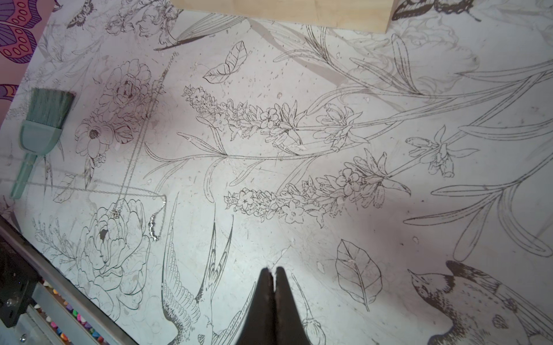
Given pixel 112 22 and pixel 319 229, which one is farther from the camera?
pixel 112 22

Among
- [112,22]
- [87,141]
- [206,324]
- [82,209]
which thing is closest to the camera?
[206,324]

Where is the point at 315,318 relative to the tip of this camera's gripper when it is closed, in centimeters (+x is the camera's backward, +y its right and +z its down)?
(-6.7, 3.7, 6.6)

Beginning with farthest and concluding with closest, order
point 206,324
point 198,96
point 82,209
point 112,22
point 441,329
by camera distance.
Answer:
point 112,22, point 82,209, point 198,96, point 206,324, point 441,329

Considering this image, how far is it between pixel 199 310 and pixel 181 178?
0.133 metres

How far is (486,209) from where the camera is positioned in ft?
0.460

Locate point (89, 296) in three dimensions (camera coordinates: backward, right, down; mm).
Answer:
(-247, -231, 152)

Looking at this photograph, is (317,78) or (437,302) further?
(317,78)

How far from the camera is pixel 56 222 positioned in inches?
11.72

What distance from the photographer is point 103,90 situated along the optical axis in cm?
32.4

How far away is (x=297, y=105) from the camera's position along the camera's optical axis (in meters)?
0.204

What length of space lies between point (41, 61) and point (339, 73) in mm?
622

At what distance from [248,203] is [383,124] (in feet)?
0.474

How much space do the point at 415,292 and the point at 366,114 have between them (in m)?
0.138

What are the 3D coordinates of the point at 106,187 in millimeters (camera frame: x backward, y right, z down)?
(-276, -233, 24)

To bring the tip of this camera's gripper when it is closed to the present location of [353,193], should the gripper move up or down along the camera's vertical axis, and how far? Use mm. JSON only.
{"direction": "up", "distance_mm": 30}

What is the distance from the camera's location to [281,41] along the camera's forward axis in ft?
0.740

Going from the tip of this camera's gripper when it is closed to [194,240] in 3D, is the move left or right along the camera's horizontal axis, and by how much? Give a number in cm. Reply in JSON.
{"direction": "left", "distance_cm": 8.4}

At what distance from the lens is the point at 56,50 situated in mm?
406

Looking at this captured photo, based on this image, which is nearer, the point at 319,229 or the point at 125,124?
the point at 319,229

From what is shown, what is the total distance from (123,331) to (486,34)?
45.2 centimetres

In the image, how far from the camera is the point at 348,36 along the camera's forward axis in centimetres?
20.0

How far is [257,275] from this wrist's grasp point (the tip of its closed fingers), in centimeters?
10.0

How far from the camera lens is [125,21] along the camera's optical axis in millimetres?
342

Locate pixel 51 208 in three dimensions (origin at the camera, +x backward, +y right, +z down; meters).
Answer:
(-0.309, -0.349, 0.058)

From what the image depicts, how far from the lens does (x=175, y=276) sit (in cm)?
21.3

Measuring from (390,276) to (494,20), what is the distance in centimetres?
21.4
